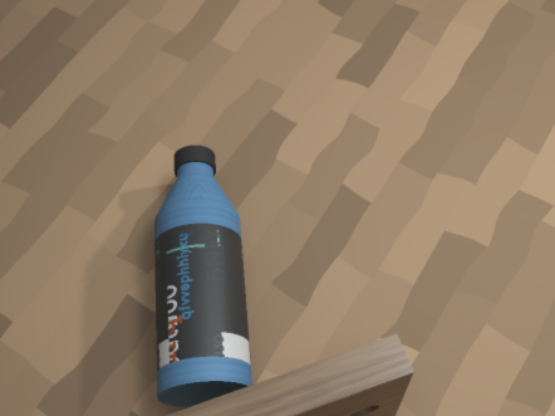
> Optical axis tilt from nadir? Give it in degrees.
30
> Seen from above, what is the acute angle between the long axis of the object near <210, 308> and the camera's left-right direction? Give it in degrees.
85
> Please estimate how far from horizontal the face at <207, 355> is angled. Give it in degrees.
12
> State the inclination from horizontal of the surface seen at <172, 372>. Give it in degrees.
34
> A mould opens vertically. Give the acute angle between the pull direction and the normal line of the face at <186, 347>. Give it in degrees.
13
